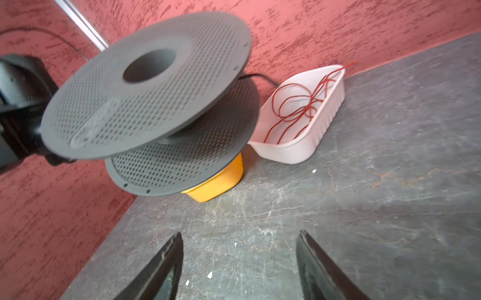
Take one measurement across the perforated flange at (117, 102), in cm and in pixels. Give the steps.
Real size ≈ 18.3 cm
Edges: (45, 143), (248, 30)
Size in the image = √((248 − 45)² + (143 − 30)²) = 232 px
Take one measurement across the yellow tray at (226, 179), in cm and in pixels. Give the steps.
Real size ≈ 13.1 cm
Edges: (193, 198), (242, 166)
Size in the image = √((242 − 193)² + (198 − 166)²) = 59 px
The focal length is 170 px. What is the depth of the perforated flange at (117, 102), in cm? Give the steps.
Depth = focal length × real size / size in the image = 170 × 18.3 / 232 = 13.4 cm
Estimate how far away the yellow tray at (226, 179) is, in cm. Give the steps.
Depth = focal length × real size / size in the image = 170 × 13.1 / 59 = 37.7 cm
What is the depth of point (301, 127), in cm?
39.6
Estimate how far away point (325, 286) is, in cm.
6.6
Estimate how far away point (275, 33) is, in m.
0.449
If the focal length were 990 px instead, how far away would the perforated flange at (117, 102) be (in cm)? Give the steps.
Depth = focal length × real size / size in the image = 990 × 18.3 / 232 = 78.1 cm
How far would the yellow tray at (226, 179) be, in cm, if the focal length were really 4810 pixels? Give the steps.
Depth = focal length × real size / size in the image = 4810 × 13.1 / 59 = 1068.0 cm
